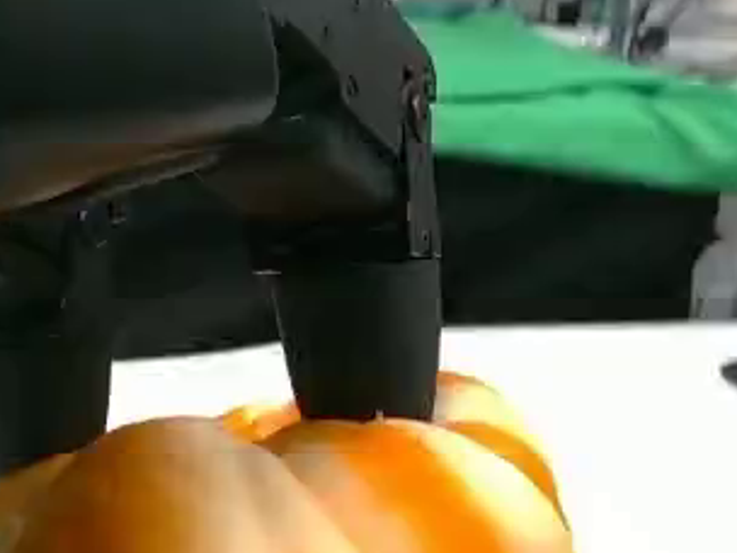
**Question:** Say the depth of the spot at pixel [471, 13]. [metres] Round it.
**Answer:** Roughly 1.38 metres.

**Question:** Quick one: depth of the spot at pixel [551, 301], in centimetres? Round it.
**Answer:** Roughly 72 centimetres.

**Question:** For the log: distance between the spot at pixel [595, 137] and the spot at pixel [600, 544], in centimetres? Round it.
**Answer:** Roughly 42 centimetres.

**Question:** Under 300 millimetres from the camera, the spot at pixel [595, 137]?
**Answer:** No.

